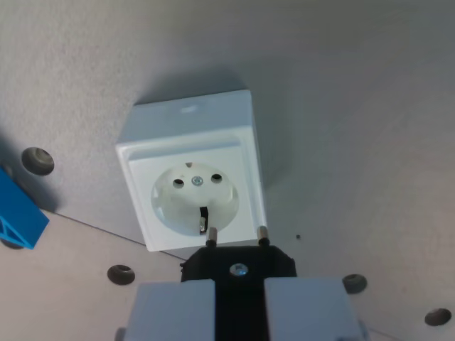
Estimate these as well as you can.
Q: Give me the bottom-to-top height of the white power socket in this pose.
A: About 50 millimeters
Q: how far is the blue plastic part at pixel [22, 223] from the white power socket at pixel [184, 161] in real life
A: About 108 millimeters
